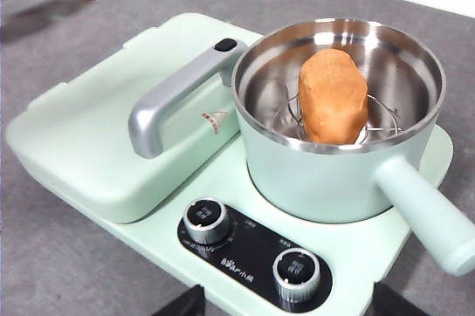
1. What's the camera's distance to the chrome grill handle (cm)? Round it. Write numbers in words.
Thirty-two centimetres
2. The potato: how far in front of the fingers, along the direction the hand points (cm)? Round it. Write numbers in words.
Twenty centimetres
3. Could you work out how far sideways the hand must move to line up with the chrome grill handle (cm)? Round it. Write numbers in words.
Left nine centimetres
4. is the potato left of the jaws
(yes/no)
No
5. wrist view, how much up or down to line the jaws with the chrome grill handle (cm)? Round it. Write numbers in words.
Up five centimetres
